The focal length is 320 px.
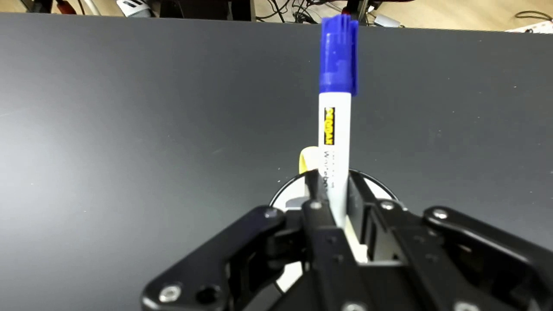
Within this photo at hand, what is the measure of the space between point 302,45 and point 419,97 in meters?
0.147

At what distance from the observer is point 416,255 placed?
0.092 m

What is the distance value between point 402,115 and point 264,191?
0.166 m

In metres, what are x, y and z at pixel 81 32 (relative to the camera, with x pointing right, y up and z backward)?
(-0.243, 0.154, -0.391)

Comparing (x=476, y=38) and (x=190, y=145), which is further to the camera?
(x=476, y=38)

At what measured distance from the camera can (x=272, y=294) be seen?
0.850 ft

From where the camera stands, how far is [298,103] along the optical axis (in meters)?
0.342

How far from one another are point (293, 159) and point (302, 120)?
0.047 metres

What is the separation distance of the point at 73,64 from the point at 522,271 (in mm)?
437

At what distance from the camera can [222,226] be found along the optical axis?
0.934 feet

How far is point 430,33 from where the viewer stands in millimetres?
386

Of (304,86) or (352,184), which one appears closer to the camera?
(352,184)

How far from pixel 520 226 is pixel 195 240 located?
0.290 meters

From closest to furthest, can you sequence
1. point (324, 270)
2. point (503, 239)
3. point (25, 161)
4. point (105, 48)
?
1. point (324, 270)
2. point (503, 239)
3. point (25, 161)
4. point (105, 48)

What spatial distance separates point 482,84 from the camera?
1.152 ft

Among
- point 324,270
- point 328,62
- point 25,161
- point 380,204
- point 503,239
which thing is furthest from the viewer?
point 25,161

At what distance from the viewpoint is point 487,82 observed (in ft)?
1.158

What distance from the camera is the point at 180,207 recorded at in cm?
29.3

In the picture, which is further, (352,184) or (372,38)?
(372,38)

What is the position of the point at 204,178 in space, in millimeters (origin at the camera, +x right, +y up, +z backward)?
(-71, -21, -305)

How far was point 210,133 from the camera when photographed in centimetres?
32.6

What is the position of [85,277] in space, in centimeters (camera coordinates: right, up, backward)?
(-16.2, -10.2, -26.7)

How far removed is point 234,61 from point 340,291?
1.093 feet
